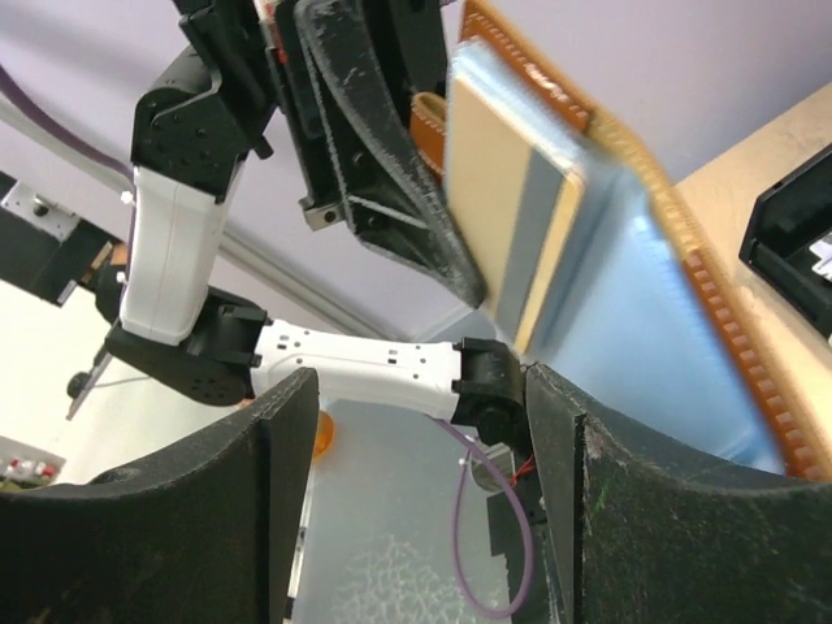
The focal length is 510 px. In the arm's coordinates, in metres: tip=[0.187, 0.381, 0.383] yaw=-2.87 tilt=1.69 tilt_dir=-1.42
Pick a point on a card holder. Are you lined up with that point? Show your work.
Card holder: pixel (755, 371)
Spot straight below the gripper: below the image
Gap right in the image ≈ 0.072 m
Gap up in the image ≈ -0.031 m (measured in the arm's xy plane; from this camera angle, the point appears above the landing spot)
Image right, in the arm's axes = (cos(yaw), sin(yaw)) = (cos(-2.87), sin(-2.87)) = (-0.963, -0.268)
Image up, in the arm's axes = (-sin(yaw), cos(yaw)) = (0.268, -0.963)
Move = gap right · image right + gap up · image up = 0.072 · (-0.963, -0.268) + (-0.031) · (0.268, -0.963) = (-0.078, 0.011) m
New position = tip + move = (0.187, 0.381) + (-0.078, 0.011) = (0.109, 0.392) m
Distance to move = √((-0.078)² + 0.011²) = 0.079 m
Lined up (within 0.02 m)? 0.079 ≥ 0.02, so no
